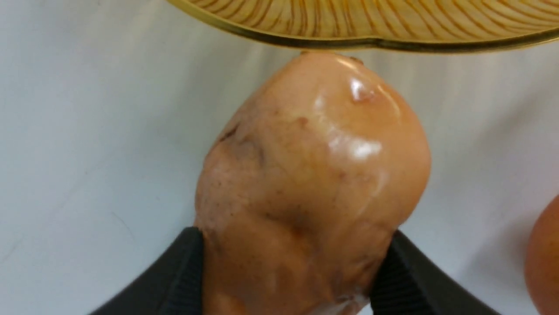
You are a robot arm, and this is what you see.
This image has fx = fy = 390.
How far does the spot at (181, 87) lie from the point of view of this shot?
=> Depth: 14 centimeters.
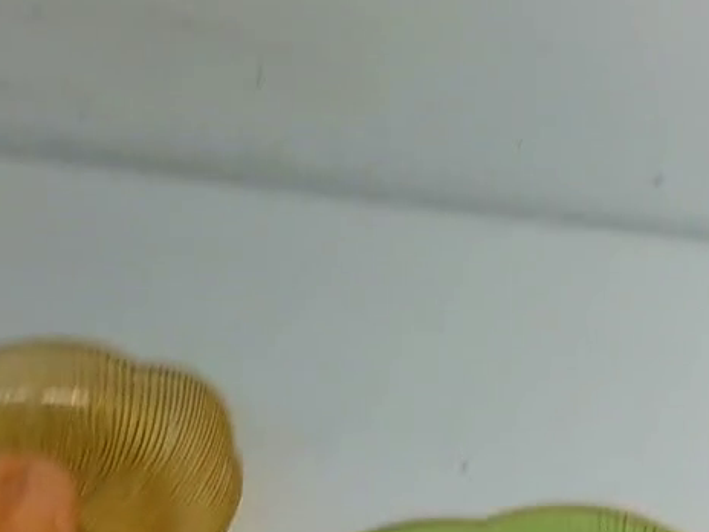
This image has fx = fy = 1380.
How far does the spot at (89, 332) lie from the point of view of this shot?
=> Depth: 75 centimeters.
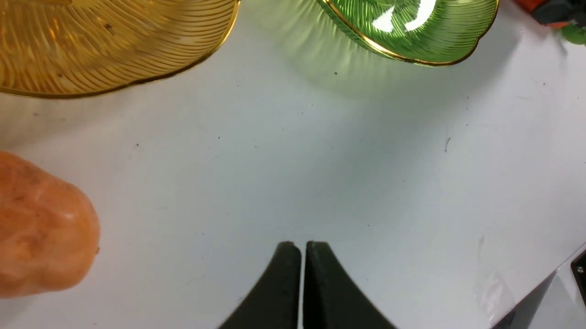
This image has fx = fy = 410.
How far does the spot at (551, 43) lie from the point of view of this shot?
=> Depth: 55 centimeters.
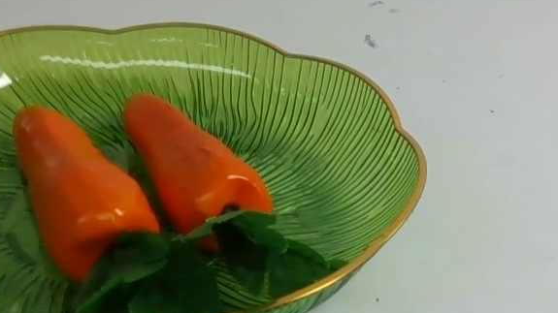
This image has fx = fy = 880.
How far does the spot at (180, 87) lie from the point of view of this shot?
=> Depth: 45 centimeters.
